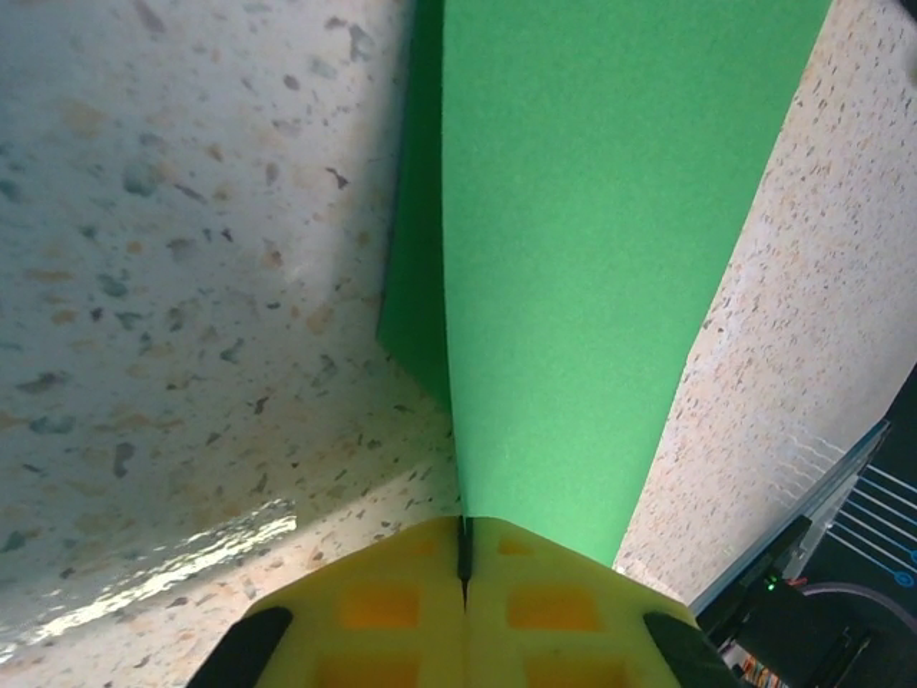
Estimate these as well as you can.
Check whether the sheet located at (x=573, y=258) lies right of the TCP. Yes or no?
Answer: yes
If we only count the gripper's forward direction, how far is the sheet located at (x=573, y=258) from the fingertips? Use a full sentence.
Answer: Along the tool axis, the sheet located at (x=573, y=258) sits beyond the tool tip by 3.0 cm.
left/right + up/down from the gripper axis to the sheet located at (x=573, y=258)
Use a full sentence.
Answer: The alignment correction needed for the sheet located at (x=573, y=258) in gripper coordinates is 1.9 cm right and 4.1 cm up.
